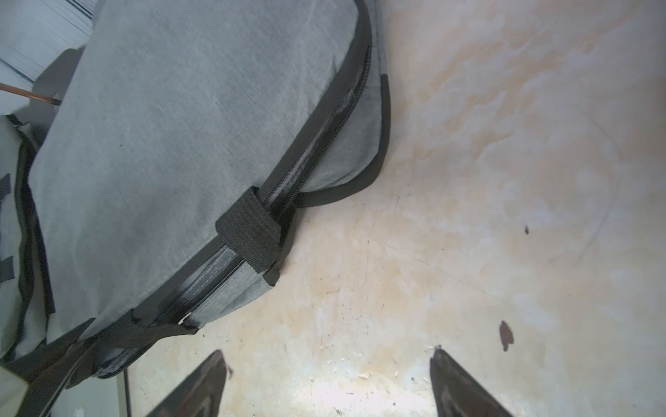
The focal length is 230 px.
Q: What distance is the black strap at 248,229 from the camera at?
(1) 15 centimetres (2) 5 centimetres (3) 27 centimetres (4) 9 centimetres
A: 1
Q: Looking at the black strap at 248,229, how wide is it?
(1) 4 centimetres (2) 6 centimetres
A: 1
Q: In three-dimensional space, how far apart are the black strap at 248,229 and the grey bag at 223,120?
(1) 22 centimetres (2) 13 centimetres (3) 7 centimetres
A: 3
